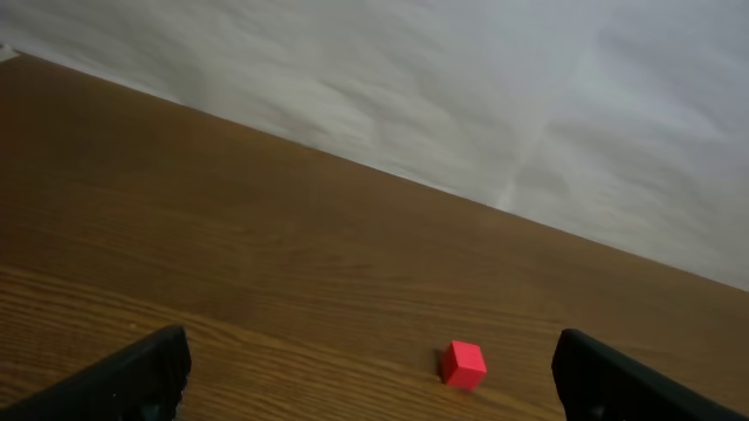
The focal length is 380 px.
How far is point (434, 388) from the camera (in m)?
0.306
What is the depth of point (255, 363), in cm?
27.5
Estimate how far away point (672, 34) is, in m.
0.512
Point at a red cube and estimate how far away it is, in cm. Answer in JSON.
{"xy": [464, 363], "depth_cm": 30.7}
